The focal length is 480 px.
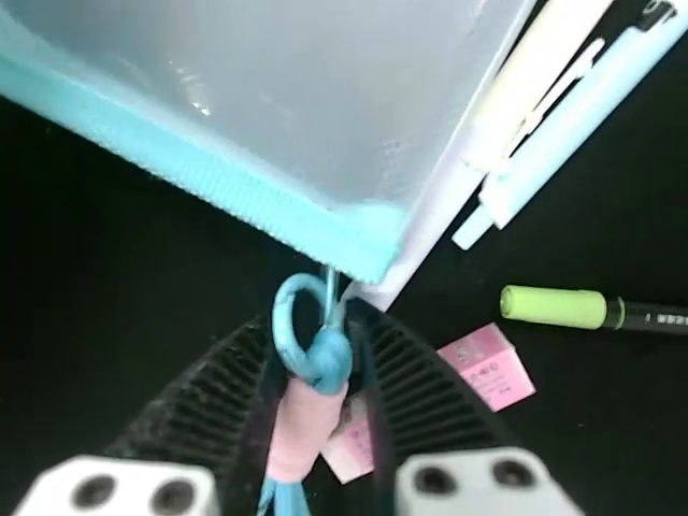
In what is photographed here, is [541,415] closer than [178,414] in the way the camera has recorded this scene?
No

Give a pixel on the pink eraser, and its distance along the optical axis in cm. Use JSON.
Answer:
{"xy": [488, 372], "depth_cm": 13.1}

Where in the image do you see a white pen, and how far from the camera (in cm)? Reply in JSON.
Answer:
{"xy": [536, 75], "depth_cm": 12.0}

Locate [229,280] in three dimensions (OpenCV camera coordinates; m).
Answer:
(-0.035, 0.006, 0.138)

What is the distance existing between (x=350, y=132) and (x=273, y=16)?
3.4 centimetres

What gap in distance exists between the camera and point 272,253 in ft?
0.45

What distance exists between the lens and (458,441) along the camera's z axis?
0.280 ft

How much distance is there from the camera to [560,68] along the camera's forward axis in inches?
4.76

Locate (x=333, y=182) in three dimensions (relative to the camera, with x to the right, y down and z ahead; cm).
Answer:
(-0.5, -2.1, 13.1)

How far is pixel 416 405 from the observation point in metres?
0.09

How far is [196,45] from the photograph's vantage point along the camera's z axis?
0.403ft

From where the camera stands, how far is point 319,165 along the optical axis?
0.13 metres

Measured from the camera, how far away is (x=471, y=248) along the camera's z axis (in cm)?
13.6

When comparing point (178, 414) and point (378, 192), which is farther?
point (378, 192)

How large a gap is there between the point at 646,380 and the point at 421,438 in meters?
0.10

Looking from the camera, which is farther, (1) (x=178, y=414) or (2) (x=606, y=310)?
(2) (x=606, y=310)

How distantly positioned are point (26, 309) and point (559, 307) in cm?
14.9

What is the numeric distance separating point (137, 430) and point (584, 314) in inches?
4.36

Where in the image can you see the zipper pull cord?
[321, 354]

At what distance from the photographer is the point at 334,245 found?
11.1cm
